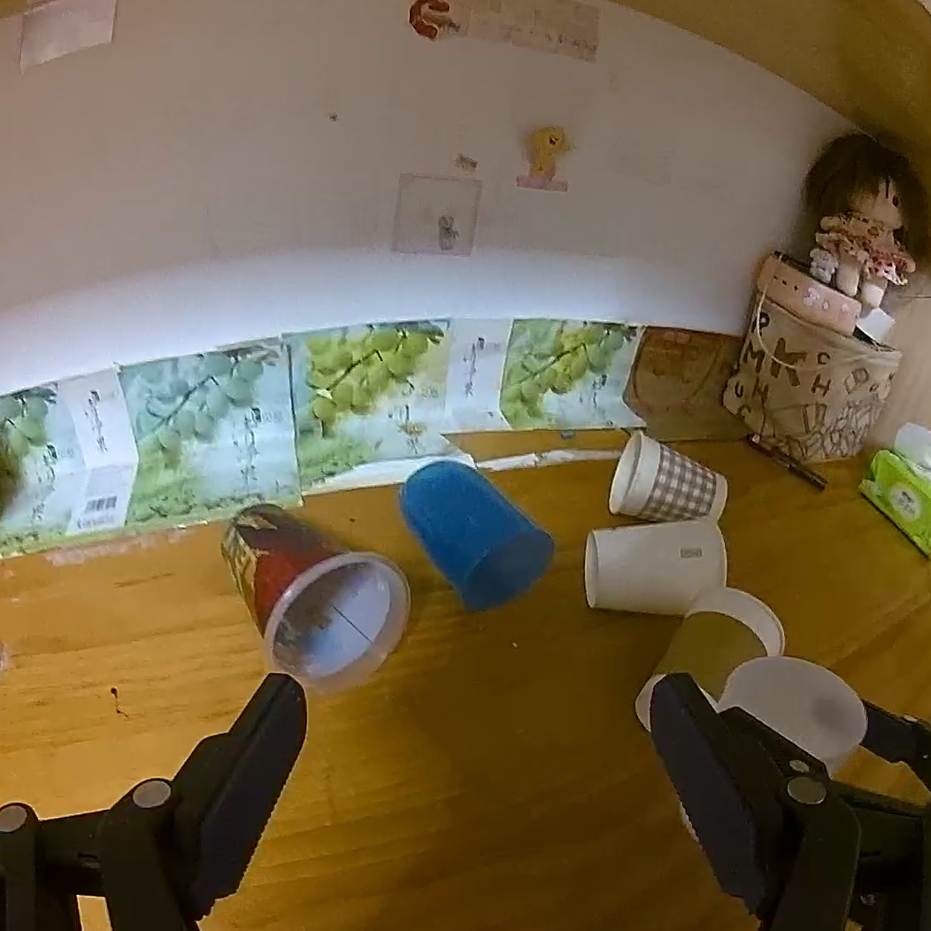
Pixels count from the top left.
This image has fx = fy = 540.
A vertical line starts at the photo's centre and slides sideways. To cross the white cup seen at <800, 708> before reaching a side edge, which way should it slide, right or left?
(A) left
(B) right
(B) right

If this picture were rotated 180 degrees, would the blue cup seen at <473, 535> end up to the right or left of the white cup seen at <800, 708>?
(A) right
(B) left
(A) right

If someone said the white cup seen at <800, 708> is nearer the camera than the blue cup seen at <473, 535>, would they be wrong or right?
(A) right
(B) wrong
(A) right

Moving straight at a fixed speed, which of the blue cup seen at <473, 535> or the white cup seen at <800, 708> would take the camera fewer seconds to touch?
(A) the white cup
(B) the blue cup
(A) the white cup

